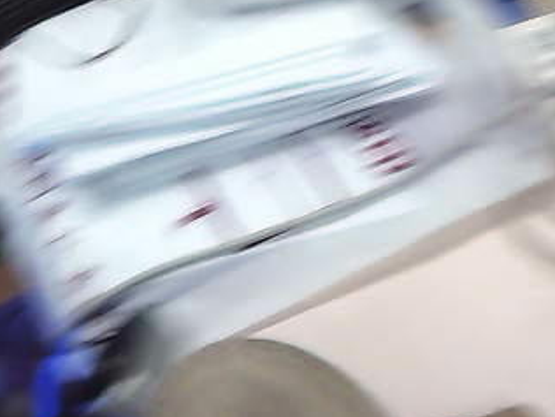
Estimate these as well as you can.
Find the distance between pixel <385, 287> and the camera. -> Estimated at 0.616 meters.
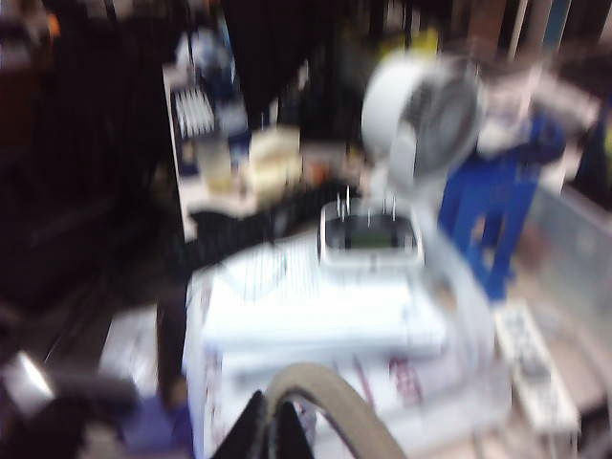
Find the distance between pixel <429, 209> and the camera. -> Estimated at 0.841 meters.
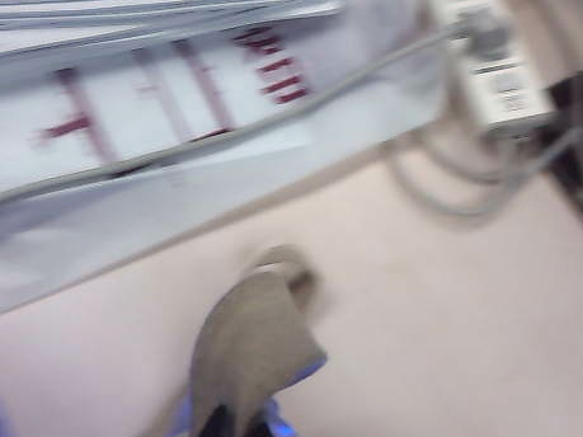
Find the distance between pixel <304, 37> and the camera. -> Estimated at 0.463 meters.
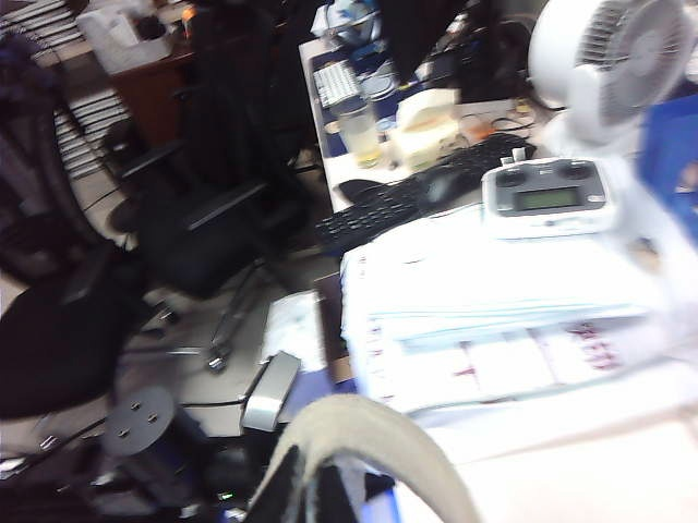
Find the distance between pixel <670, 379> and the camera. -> Estimated at 0.563 meters.
